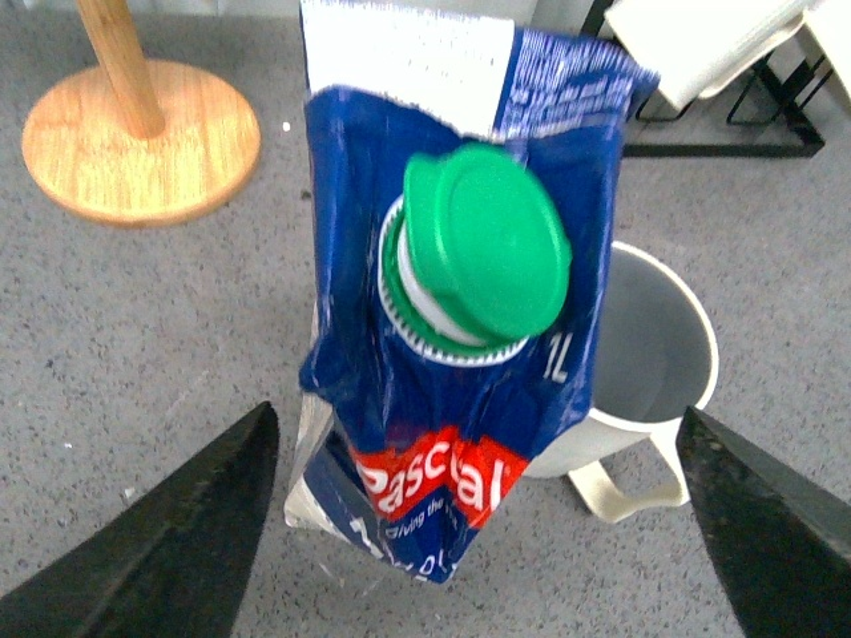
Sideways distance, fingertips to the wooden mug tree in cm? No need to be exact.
left 18cm
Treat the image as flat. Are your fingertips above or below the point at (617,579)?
above
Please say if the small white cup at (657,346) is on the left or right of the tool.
right
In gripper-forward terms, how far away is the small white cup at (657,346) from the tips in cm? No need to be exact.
roughly 12cm
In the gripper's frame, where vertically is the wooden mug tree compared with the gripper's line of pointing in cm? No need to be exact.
up 1cm
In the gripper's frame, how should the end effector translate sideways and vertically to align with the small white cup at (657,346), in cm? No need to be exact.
right 9cm / down 5cm
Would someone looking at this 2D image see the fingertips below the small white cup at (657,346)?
yes
